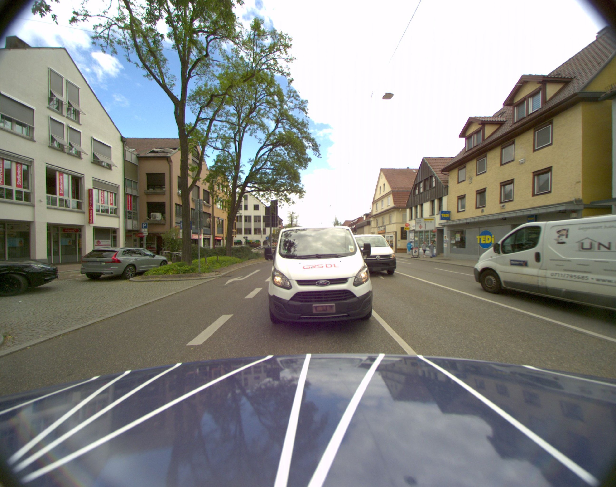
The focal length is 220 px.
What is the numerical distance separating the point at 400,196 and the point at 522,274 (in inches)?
1259

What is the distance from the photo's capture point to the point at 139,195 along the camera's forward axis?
24.2 metres

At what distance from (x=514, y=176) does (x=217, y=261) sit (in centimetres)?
2082

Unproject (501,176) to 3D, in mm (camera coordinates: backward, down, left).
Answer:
(-15610, -4969, -13854)

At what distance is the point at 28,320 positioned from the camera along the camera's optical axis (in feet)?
17.5

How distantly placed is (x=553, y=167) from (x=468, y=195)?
6.62 metres

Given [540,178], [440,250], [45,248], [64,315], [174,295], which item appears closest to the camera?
[64,315]

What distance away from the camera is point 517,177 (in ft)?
47.1

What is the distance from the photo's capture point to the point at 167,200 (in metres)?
24.3

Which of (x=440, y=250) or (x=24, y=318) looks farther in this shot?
(x=440, y=250)

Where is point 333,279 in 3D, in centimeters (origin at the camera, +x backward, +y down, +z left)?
(-358, 55, -40)

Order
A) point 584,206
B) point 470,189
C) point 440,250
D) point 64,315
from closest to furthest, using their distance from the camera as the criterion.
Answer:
point 64,315, point 584,206, point 470,189, point 440,250

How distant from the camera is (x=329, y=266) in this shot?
3823 millimetres

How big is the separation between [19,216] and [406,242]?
39.1 m

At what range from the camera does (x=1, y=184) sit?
12.7 m

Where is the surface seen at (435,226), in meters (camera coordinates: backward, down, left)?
(-20.66, -1.82, -12.02)

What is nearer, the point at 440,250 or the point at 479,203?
the point at 479,203

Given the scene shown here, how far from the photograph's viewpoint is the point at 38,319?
5355 millimetres

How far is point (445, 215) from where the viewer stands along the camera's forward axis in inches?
816

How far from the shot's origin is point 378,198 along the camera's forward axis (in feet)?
141

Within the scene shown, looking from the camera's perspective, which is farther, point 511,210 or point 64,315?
point 511,210

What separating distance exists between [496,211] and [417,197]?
12.0m

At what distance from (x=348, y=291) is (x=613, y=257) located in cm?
451
